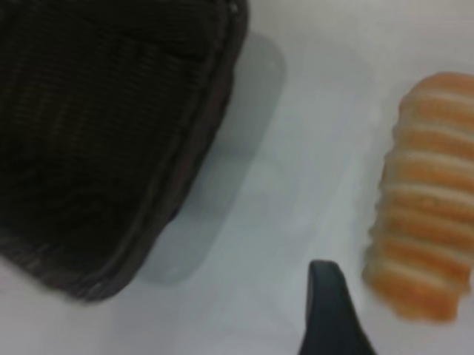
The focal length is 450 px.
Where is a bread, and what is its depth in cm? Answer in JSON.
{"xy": [426, 200], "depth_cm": 26.1}
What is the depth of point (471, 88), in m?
0.277
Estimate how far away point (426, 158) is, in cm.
26.7
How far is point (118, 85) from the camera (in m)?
0.353
